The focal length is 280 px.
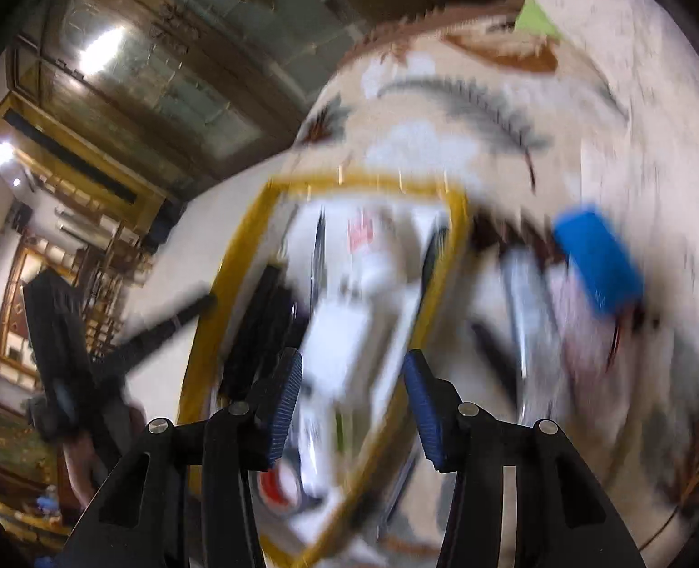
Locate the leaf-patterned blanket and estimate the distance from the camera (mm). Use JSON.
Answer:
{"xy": [445, 111], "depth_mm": 225}

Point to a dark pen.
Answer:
(434, 256)

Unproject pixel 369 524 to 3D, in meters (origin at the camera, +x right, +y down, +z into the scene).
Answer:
(0.013, 0.160, 0.137)

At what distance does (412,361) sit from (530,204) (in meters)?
0.143

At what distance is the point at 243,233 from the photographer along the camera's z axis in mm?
244

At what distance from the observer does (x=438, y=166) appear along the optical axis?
211 millimetres

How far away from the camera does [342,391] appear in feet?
0.488

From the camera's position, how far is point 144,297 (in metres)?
2.024

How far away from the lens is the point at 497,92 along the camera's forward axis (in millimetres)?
199

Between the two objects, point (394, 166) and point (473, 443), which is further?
point (394, 166)

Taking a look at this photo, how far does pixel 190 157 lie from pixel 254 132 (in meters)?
0.649

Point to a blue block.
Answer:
[597,265]

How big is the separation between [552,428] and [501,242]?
0.133 meters

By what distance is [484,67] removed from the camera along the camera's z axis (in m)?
0.217

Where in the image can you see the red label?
(361, 238)

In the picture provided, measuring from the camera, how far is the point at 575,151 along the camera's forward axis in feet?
0.469

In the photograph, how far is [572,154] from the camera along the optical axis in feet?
0.473

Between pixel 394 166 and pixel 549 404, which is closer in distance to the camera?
pixel 549 404

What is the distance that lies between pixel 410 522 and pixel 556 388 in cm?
11.8

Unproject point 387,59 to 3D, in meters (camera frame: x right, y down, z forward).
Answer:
(0.056, -0.341, 0.323)

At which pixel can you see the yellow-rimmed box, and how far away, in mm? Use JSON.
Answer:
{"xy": [236, 265], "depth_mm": 245}

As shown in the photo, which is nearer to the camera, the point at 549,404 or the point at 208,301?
the point at 549,404
